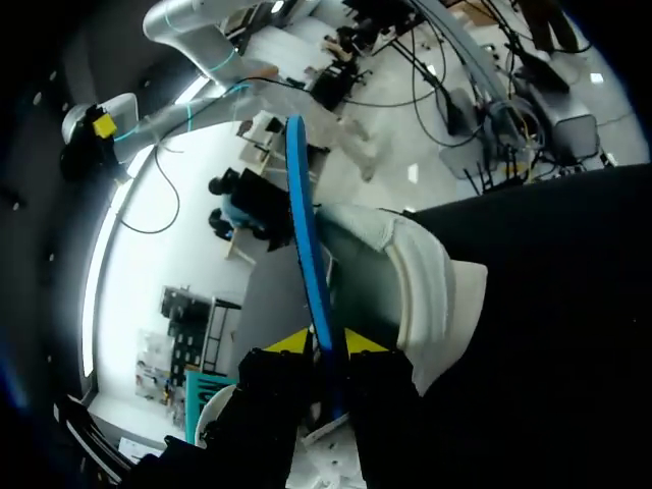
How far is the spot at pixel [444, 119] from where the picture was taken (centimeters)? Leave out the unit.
71.3
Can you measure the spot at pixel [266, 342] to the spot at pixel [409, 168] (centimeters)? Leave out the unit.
142.0
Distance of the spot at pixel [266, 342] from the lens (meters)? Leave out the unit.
0.424
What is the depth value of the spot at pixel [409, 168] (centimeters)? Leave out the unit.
137.3
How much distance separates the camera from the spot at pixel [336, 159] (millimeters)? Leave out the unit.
2506
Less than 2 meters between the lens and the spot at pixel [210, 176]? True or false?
False
